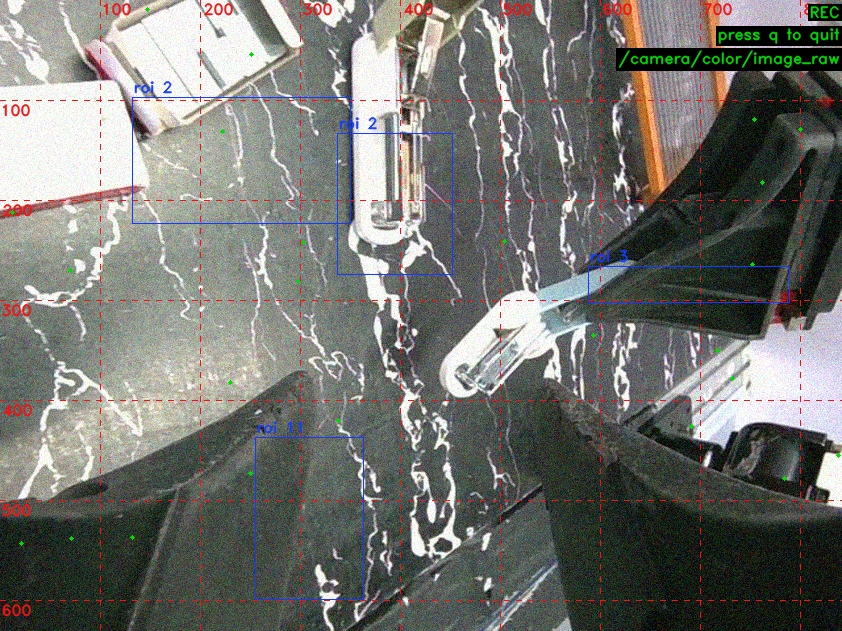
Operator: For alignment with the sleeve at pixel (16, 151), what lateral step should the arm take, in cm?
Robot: left by 13.1
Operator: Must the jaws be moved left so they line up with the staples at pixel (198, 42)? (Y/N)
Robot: Y
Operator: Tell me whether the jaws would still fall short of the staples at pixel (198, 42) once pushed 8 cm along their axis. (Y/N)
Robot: Y
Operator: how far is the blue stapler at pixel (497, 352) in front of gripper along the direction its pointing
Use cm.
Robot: 9.1
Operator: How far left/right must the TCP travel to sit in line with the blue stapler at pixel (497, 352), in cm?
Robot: right by 3.6
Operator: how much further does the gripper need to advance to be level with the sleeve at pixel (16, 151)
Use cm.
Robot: 7.5
